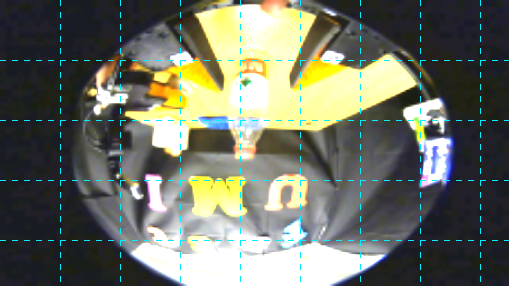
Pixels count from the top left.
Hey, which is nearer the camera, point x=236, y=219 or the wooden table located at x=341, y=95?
the wooden table located at x=341, y=95

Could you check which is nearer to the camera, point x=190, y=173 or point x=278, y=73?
Going with point x=278, y=73.

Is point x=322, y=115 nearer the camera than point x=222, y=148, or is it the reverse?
It's point x=322, y=115.

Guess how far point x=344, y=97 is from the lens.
It's 291mm away.

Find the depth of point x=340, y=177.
Roughly 667mm from the viewpoint.

